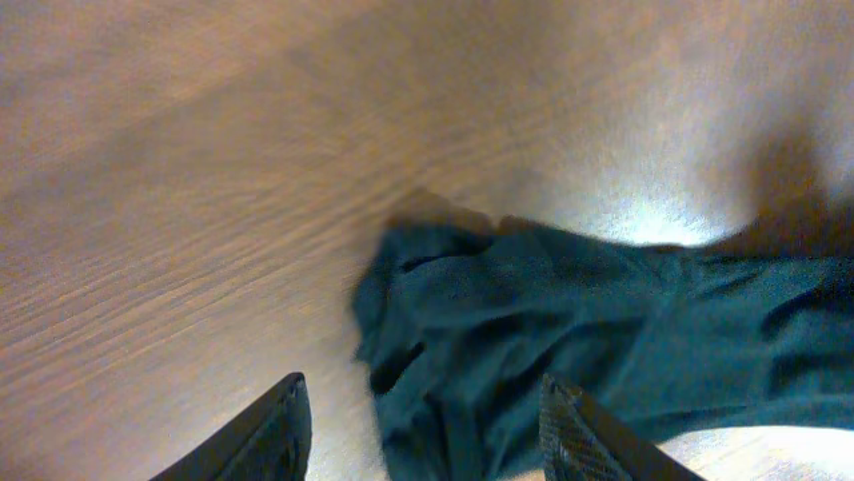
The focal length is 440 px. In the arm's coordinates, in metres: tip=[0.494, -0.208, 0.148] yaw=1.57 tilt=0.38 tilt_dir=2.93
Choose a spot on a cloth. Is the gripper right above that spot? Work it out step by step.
Cloth: pixel (698, 338)
Where the gripper would land: (403, 277)
Gap right in the image ~ 0.184 m
Gap up in the image ~ -0.040 m
Image right, in the arm's axes = (cos(yaw), sin(yaw)) = (cos(1.57), sin(1.57)) = (0.001, 1.000)
Image up, in the arm's axes = (-sin(yaw), cos(yaw)) = (-1.000, 0.001)
Move = gap right * image right + gap up * image up = 0.184 * (0.001, 1.000) + (-0.040) * (-1.000, 0.001) = (0.040, 0.184) m
Target = tip + move = (0.494, -0.208) + (0.040, 0.184) = (0.534, -0.024) m
Distance to move = sqrt(0.040**2 + 0.184**2) = 0.188 m
Lined up (within 0.02 m)? 0.188 >= 0.02, so no
